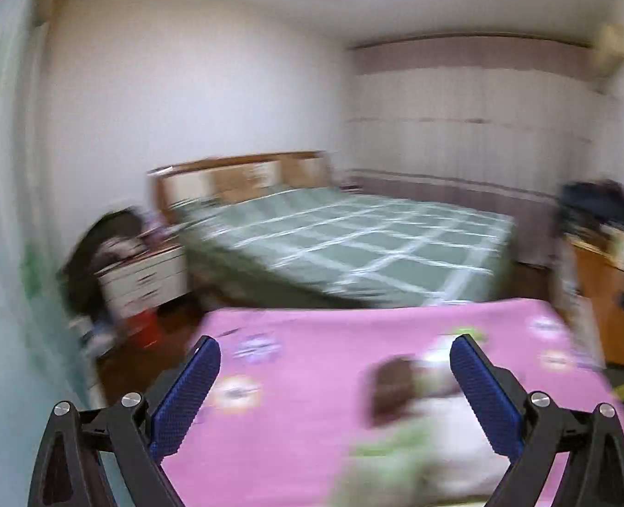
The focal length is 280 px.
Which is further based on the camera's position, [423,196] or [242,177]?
[423,196]

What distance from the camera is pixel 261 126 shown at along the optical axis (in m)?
2.512

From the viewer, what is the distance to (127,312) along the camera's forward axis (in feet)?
4.791

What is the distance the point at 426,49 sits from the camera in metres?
2.444

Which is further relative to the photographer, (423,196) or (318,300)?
(423,196)

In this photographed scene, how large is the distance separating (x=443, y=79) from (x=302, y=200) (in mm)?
2116

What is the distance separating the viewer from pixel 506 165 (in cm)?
231.3

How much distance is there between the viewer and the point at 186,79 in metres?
1.855

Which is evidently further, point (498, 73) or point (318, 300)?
point (498, 73)

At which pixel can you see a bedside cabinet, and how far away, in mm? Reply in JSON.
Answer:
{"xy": [140, 280], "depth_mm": 1596}

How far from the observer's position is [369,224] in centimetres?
174.5

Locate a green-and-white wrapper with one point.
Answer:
(426, 459)

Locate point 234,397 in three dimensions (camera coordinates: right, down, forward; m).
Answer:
(-0.101, 0.180, 0.318)

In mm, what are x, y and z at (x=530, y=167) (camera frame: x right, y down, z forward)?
(2166, -892, 2134)

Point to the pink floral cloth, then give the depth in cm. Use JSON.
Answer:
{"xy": [288, 440], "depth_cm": 25.8}

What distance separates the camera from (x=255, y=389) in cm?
33.1

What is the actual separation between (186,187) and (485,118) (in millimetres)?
2934

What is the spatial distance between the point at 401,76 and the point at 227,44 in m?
2.002

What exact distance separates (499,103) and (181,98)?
2.995 meters

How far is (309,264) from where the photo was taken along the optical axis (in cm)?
117.3
